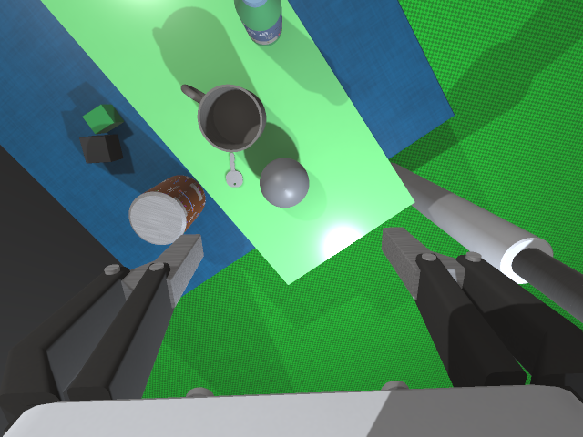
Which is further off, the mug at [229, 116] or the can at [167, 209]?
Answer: the mug
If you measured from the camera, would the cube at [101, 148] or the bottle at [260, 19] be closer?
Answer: The bottle, it seems.
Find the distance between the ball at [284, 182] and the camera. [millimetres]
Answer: Its depth is about 421 mm.
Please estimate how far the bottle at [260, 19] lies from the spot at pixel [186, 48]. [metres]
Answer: roughly 0.165 m
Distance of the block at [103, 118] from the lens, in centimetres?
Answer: It's 43.2 cm away.
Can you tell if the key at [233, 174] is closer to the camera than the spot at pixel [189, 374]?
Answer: yes
